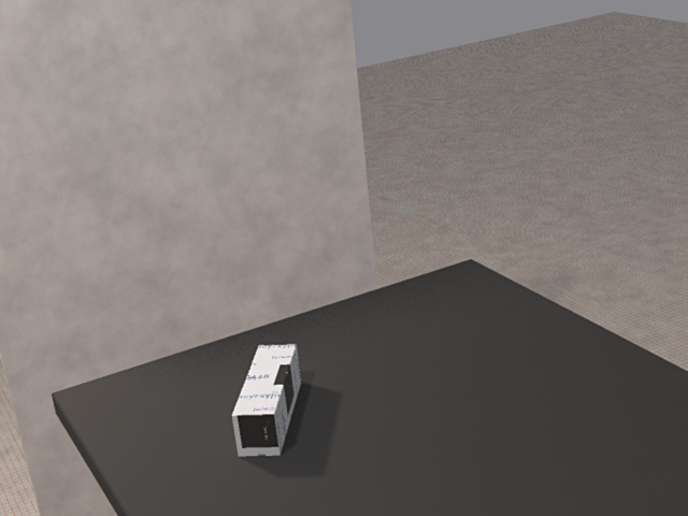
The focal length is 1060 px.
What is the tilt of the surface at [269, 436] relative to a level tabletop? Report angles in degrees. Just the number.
90
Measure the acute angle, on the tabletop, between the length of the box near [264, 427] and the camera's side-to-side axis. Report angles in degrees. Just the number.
84
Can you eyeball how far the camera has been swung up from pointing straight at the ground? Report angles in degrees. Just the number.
67
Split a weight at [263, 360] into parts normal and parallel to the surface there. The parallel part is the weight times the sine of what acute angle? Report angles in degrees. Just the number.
0
